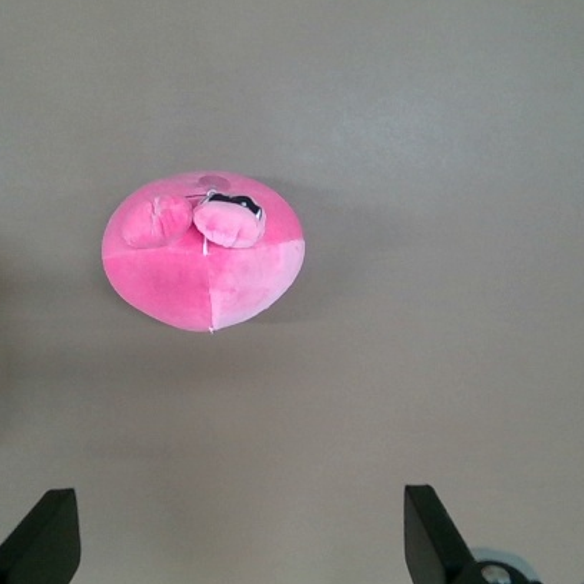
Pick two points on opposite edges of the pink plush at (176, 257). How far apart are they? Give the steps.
Physical size: about 18.4 cm
Endpoints: (109, 279), (298, 220)
Size in pixels = sqrt((298 - 109)^2 + (279 - 220)^2) = 198 px
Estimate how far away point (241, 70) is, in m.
0.57
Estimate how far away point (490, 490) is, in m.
0.65
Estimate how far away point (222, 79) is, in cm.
57.0
